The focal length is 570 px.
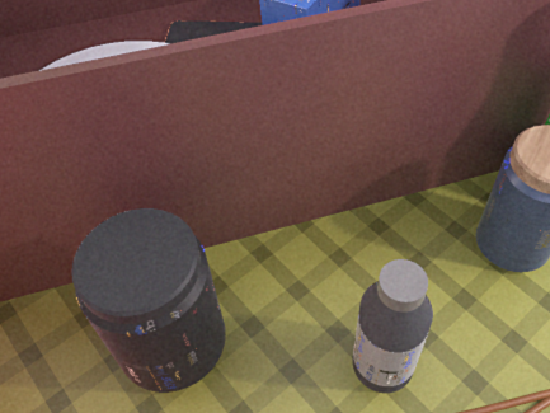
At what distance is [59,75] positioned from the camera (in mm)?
350

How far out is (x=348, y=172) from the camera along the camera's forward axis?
1.651ft

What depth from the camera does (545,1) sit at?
1.341 ft

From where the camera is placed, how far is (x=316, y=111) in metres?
0.43

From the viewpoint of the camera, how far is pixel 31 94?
13.96 inches

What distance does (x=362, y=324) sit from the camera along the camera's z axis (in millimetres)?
386

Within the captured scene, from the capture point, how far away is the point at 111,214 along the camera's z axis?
18.14 inches

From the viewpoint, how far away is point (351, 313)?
48.6 cm

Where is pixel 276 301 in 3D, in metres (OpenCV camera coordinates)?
(0.002, 0.082, 0.496)

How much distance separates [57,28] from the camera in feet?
2.44
